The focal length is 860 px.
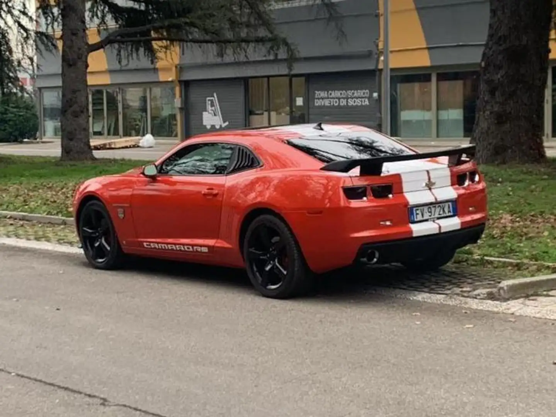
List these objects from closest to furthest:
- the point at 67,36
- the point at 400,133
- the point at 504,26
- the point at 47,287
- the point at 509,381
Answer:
the point at 509,381 < the point at 47,287 < the point at 504,26 < the point at 67,36 < the point at 400,133

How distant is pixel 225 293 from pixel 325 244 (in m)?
1.40

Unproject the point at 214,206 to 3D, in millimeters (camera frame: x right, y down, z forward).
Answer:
(-611, -17, 8250)

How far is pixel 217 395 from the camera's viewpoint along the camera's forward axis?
16.8 feet

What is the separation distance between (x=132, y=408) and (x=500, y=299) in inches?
148

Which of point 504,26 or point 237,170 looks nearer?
point 237,170

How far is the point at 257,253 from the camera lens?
7.91m

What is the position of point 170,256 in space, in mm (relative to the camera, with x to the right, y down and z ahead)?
(-1117, 506, 8922)

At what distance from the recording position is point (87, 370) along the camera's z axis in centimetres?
575

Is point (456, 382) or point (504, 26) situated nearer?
point (456, 382)

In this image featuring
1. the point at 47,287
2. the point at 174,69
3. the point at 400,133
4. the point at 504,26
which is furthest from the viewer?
the point at 174,69

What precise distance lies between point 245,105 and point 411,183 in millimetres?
31129

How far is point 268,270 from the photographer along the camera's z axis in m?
7.87

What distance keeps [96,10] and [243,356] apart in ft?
70.8

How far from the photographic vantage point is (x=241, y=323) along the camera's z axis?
696 cm

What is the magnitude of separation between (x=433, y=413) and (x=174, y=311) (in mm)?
3325

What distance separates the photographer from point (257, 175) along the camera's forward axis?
796 cm

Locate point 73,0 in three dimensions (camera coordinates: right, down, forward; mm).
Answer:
(-5603, -5714, 23484)

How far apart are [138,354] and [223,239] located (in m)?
2.28

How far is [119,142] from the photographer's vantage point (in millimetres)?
38469

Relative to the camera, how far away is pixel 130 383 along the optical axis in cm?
541

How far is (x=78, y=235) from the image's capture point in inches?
398

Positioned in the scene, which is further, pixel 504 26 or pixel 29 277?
pixel 504 26
